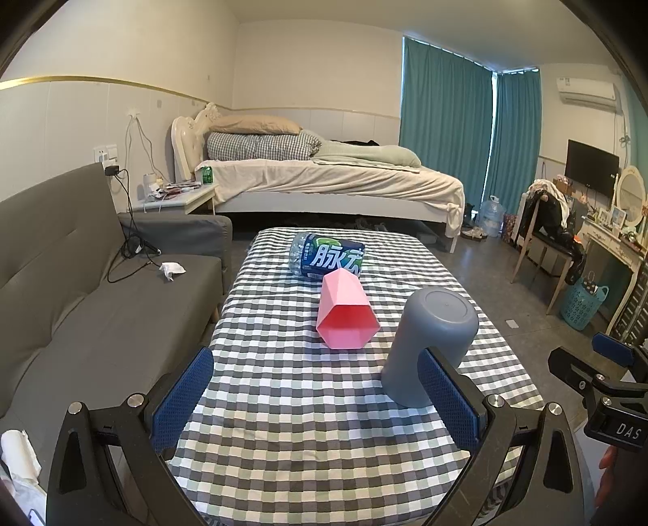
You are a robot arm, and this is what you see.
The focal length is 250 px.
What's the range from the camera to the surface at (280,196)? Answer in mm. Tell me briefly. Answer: Roughly 1577mm from the viewpoint.
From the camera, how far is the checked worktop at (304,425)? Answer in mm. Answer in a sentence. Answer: It's 189mm away.
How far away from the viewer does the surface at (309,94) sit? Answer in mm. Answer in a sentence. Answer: I'd estimate 2460mm.
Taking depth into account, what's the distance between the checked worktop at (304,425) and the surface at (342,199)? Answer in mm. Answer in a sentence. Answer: I get 1569mm.
